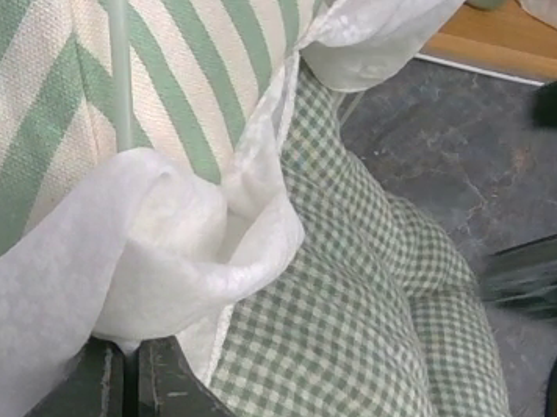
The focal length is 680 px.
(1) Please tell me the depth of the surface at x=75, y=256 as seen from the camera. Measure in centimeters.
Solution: around 10.6 centimetres
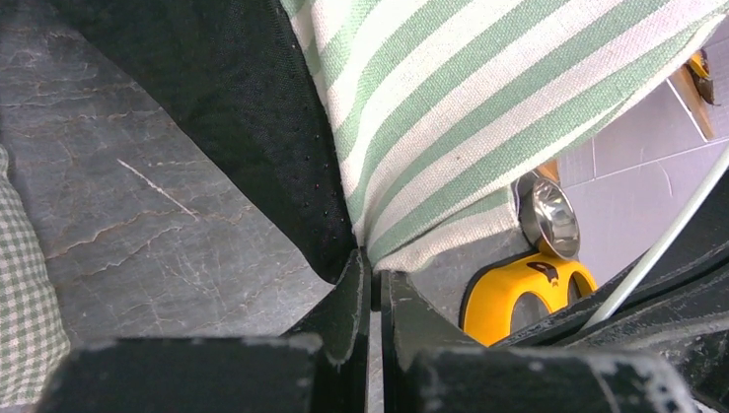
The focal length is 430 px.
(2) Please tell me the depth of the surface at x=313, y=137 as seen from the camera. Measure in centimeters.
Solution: around 14.0 centimetres
